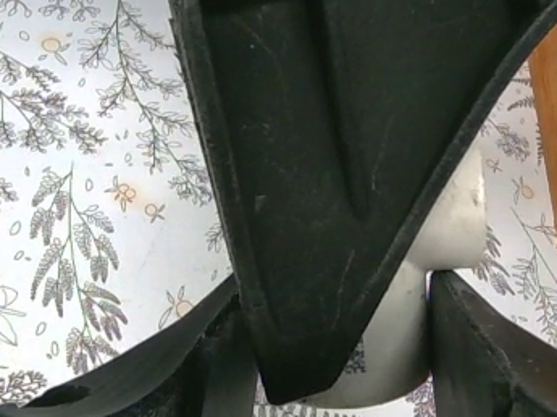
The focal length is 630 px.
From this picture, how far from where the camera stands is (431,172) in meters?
0.11

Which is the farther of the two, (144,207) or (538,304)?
(538,304)

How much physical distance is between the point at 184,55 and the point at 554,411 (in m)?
0.07

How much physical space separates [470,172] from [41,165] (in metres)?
0.23

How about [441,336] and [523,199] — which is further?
[523,199]

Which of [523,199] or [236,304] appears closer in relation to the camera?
[236,304]

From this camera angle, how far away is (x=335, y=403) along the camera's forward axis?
12.7 cm

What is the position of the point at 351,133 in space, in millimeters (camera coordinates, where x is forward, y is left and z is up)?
(105, -12, 13)

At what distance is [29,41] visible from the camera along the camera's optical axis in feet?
1.11

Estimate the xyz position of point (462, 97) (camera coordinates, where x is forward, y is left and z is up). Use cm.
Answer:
(10.9, -3.3, 2.0)

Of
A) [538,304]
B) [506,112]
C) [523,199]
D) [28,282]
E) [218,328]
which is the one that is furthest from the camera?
[506,112]

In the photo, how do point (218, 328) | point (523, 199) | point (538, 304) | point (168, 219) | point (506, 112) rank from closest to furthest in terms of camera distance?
point (218, 328)
point (168, 219)
point (538, 304)
point (523, 199)
point (506, 112)

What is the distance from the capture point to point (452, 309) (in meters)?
0.12

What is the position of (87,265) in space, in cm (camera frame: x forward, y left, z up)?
(28.5, 8.2, -2.5)

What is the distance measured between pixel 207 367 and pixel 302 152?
3.8cm

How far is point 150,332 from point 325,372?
17.7 centimetres

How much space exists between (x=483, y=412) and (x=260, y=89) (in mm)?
61

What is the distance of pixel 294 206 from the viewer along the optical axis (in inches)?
4.23

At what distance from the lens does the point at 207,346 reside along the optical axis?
0.10 meters

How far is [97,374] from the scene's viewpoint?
90 millimetres

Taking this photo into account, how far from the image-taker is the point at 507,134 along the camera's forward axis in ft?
1.27

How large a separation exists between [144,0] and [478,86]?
0.30 metres

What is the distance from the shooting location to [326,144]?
107 millimetres
